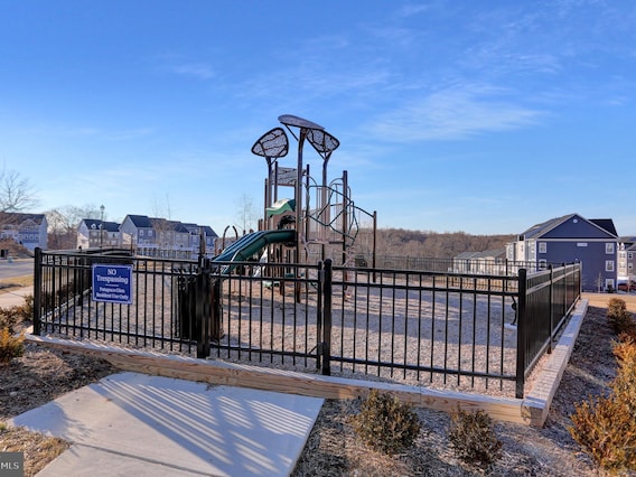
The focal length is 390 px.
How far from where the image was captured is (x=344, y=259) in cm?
1168

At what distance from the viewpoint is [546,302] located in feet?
17.8

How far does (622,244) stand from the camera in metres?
66.5

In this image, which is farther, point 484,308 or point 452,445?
point 484,308

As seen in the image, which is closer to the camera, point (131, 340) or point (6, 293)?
point (131, 340)

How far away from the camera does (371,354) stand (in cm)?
555

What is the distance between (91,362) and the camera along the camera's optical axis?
15.8ft

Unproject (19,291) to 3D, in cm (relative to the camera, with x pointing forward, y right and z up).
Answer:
(1281, -1004, -179)

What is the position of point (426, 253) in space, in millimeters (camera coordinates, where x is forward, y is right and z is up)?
(66052, 17984, -2519)

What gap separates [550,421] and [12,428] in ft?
15.8

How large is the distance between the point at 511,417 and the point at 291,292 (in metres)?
7.86

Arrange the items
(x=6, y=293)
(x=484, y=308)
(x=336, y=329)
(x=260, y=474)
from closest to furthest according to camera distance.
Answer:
(x=260, y=474)
(x=336, y=329)
(x=484, y=308)
(x=6, y=293)

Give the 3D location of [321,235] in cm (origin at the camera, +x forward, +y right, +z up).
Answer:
(1072, 10, 8)

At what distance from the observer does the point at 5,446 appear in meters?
3.02

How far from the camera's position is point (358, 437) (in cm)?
332

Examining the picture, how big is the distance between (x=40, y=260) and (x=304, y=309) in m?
5.04

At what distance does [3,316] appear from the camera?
237 inches

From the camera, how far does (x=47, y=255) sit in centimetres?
561

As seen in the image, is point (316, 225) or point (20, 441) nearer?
point (20, 441)

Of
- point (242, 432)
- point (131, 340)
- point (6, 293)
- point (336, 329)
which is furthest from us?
point (6, 293)

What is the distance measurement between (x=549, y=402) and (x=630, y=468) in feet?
3.39

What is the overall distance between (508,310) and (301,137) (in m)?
6.72

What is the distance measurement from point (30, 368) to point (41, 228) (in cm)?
7182
